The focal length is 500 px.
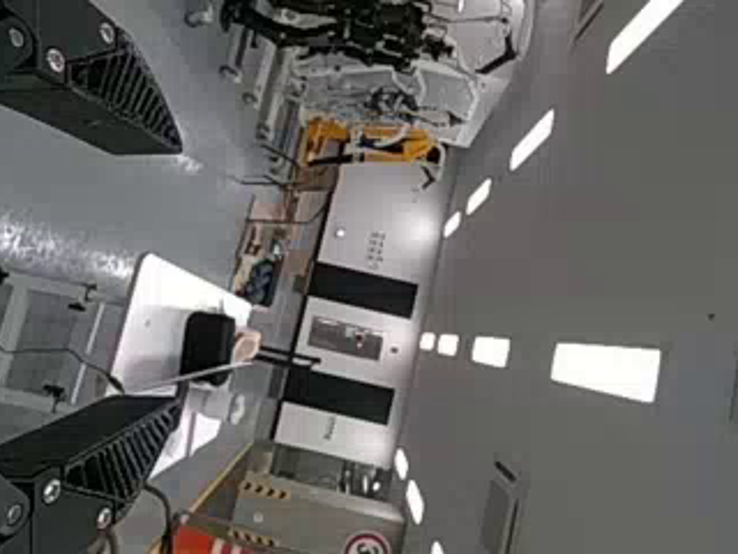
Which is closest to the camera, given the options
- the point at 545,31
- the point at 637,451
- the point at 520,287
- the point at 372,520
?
the point at 637,451

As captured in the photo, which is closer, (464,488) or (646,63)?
(646,63)

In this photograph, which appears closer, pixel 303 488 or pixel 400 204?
pixel 303 488

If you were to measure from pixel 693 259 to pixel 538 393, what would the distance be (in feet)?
5.850

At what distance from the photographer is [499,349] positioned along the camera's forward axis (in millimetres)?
5141

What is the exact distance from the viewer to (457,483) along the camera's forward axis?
5377 millimetres

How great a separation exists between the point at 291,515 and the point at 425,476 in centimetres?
214.5

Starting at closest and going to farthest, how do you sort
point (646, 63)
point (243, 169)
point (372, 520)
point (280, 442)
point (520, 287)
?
point (646, 63) → point (243, 169) → point (520, 287) → point (372, 520) → point (280, 442)

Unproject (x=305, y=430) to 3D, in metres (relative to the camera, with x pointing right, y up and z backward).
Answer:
(-1.272, -3.079, -9.973)

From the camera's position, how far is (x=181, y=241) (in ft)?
10.239

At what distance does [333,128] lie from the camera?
6394mm

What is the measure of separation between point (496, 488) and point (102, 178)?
12.443 feet

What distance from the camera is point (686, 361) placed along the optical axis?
7.481ft

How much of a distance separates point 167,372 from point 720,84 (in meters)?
2.865

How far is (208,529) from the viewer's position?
4795 millimetres

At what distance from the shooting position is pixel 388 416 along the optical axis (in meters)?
9.986

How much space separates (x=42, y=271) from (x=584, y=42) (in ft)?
15.880

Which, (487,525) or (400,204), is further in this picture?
(400,204)

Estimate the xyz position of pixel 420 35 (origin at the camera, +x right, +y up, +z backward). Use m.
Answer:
(0.285, 1.330, -2.743)

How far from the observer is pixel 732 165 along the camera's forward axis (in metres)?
2.283

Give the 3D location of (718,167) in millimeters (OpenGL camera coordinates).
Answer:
(1647, 517, -2374)

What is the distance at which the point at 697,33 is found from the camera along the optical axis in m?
2.836

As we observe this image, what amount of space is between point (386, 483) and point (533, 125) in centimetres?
727.4
